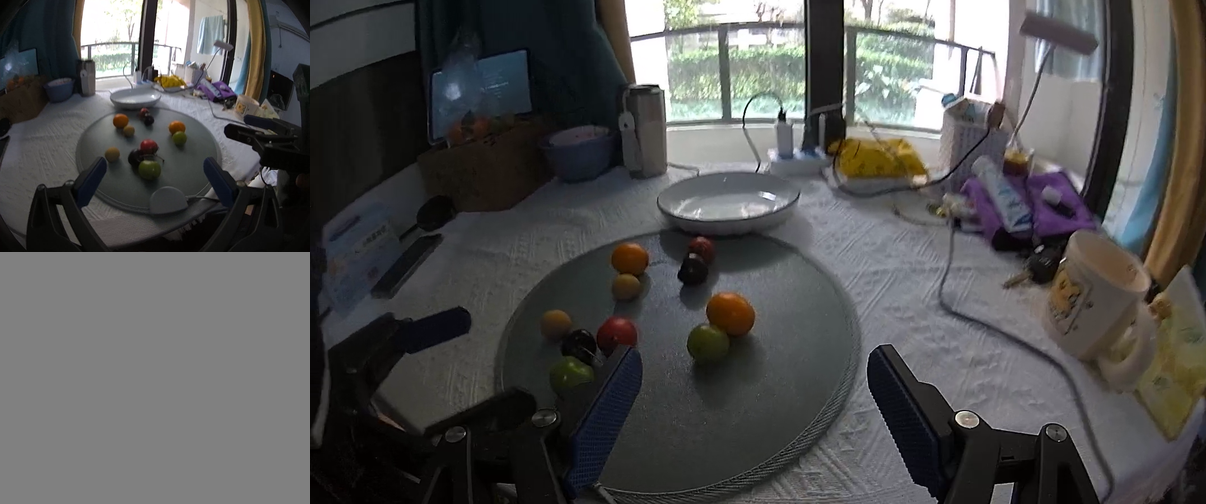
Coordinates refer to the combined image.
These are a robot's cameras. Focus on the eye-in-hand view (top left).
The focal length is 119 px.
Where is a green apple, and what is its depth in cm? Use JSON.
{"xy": [149, 170], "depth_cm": 15.7}
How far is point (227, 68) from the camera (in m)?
0.886
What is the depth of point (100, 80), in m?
1.685
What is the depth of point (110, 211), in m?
0.121
